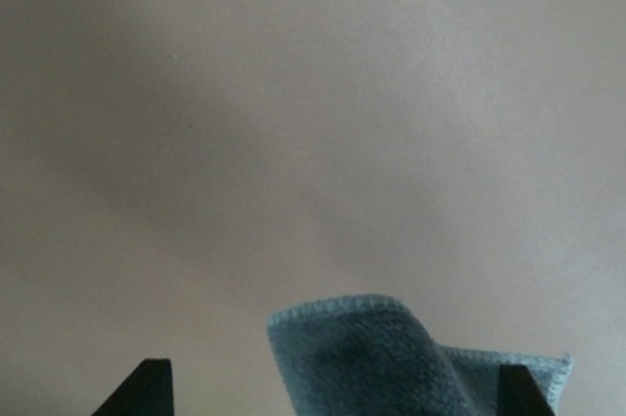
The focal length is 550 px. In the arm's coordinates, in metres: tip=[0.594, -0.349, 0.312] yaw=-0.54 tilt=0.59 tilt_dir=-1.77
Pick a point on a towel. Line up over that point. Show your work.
Towel: at (387, 408)
Spot straight below the gripper: (317, 300)
Error right in the image ≈ 0.015 m
Error up in the image ≈ -0.013 m
Image right, in the arm's axes = (cos(yaw), sin(yaw)) = (cos(-0.54), sin(-0.54)) = (0.858, -0.514)
Image up, in the arm's axes = (-sin(yaw), cos(yaw)) = (0.514, 0.858)
Move = error right × image right + error up × image up = 0.015 × (0.858, -0.514) + (-0.013) × (0.514, 0.858) = (0.006, -0.019) m
Goal = tip + move = (0.594, -0.349) + (0.006, -0.019) = (0.600, -0.368) m
Distance to move = √(0.006² + (-0.019)²) = 0.01992 m
Lined up to begin with (within 0.02 m)? 0.01992 < 0.02, so yes
